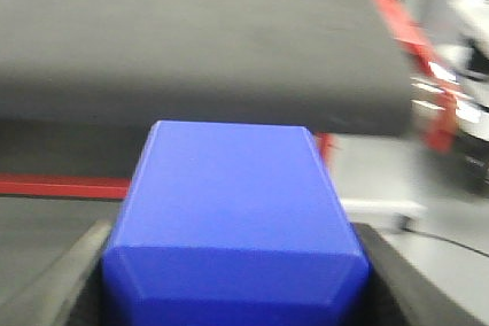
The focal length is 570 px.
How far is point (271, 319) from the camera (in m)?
0.09
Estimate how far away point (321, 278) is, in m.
0.10
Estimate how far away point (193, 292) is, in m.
0.09
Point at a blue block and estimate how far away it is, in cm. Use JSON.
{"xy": [233, 257], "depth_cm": 9.5}
